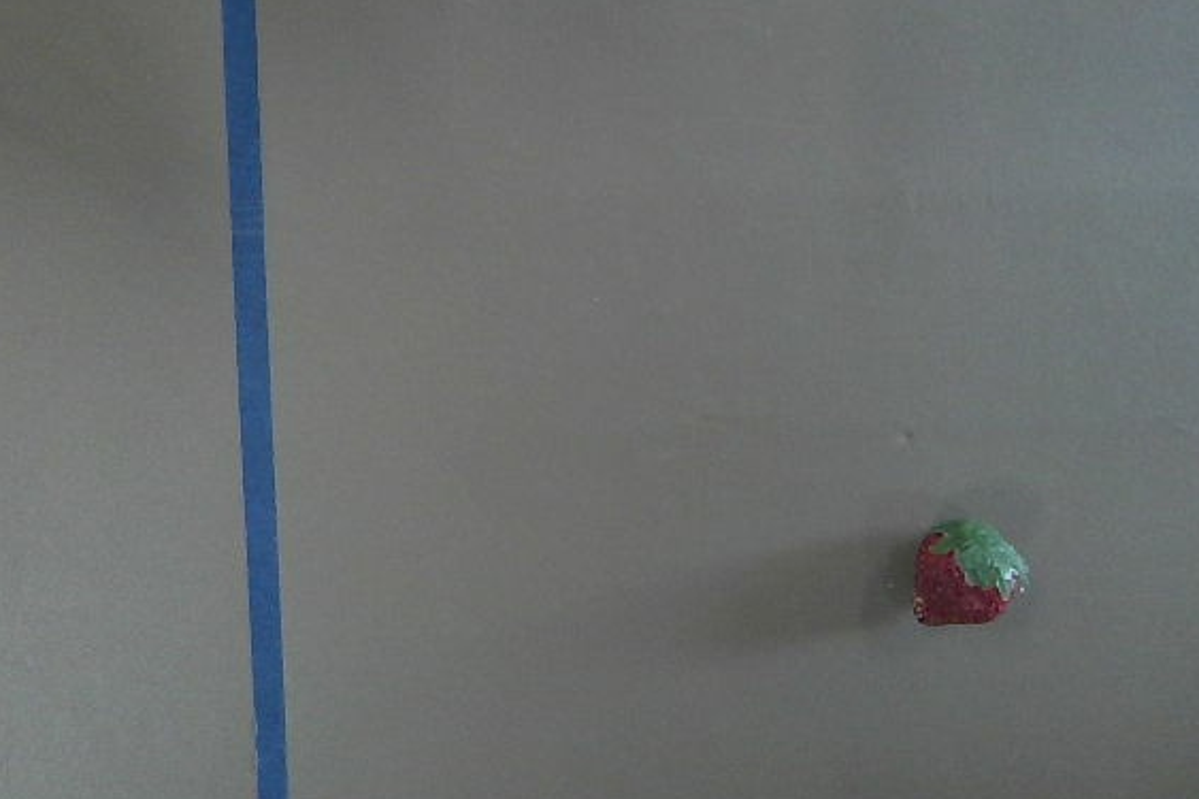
### How broad is the strawberry?
Probably around 3.3 centimetres.

